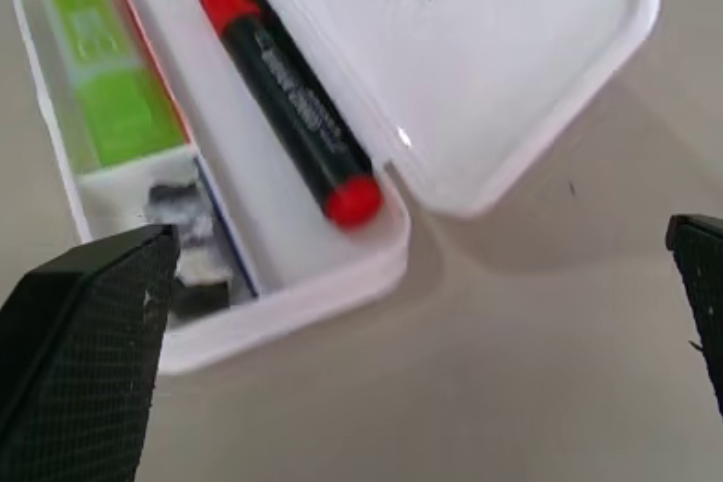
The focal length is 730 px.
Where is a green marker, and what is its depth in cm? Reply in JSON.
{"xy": [129, 118], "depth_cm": 24.3}
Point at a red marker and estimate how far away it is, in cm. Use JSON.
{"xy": [306, 122], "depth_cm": 23.6}
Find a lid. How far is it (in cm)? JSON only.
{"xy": [460, 2], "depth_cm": 22.5}
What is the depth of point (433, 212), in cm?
23.5
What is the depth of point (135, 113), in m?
0.244
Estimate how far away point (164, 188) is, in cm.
22.2
